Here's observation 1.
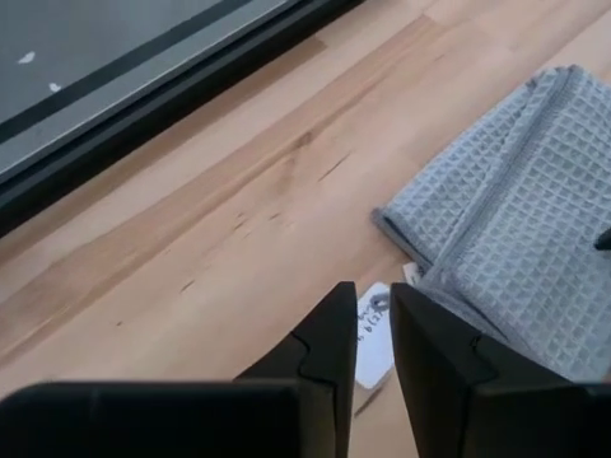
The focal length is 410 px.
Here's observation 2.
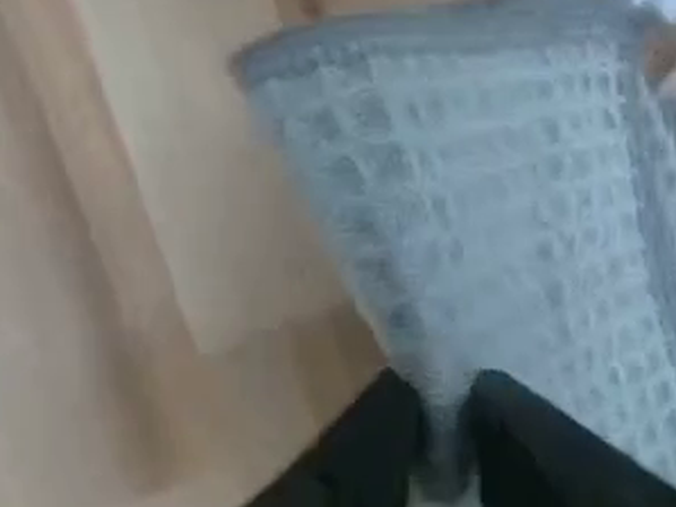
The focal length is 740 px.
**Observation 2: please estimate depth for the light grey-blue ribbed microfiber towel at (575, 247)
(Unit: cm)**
Roughly 13.2 cm.

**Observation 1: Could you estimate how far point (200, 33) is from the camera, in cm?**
Roughly 28.7 cm.

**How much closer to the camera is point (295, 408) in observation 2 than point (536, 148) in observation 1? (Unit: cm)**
6.5 cm.

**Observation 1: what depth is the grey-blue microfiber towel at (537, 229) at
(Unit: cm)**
Roughly 23.0 cm.

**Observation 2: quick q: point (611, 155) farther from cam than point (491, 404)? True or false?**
True.

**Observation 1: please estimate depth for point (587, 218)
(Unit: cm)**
Roughly 23.1 cm.

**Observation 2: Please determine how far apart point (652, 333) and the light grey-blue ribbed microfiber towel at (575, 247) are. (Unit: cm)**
Roughly 2.6 cm.

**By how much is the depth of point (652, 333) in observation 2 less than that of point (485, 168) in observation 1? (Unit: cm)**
9.8 cm.

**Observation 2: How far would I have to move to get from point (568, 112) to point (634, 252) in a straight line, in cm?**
Roughly 3.1 cm.

